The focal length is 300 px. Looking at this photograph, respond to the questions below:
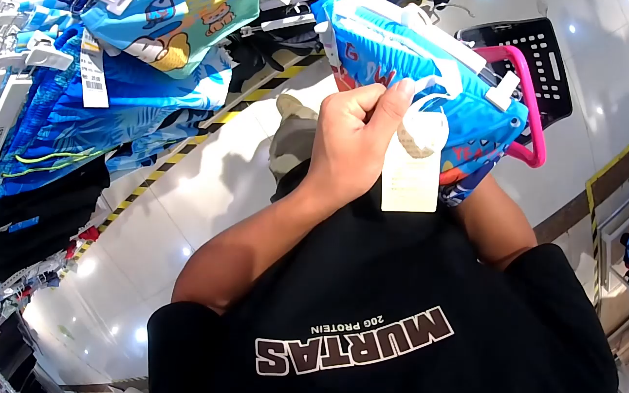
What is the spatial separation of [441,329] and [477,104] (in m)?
0.20

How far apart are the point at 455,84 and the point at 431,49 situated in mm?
43

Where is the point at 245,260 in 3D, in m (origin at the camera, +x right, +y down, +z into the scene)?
(-0.070, 0.065, 0.294)

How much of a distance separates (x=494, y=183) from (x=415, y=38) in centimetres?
20.5

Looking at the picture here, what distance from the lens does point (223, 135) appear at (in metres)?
1.56

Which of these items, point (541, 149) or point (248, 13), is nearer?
point (248, 13)

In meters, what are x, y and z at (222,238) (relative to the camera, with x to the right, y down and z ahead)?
(-0.099, 0.045, 0.308)

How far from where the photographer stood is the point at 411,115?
0.23 metres

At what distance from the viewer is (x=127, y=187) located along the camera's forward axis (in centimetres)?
184.2

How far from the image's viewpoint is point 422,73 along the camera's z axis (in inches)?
9.83

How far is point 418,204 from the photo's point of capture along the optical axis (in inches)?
9.91

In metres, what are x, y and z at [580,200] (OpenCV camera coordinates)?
(1.893, 0.055, 1.503)

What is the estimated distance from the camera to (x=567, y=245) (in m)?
1.67

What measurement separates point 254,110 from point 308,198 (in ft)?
4.41

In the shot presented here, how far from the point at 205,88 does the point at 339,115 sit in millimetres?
378

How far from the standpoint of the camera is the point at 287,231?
27.0cm

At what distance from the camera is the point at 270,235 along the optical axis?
275 millimetres

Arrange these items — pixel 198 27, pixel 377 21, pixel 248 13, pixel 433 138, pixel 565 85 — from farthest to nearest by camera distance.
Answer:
pixel 565 85 → pixel 248 13 → pixel 198 27 → pixel 377 21 → pixel 433 138

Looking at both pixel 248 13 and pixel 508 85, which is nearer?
pixel 508 85

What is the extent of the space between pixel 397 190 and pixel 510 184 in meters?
1.89

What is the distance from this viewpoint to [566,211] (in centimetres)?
152.4

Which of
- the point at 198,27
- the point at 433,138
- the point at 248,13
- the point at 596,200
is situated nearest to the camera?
the point at 433,138

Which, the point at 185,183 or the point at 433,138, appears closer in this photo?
the point at 433,138
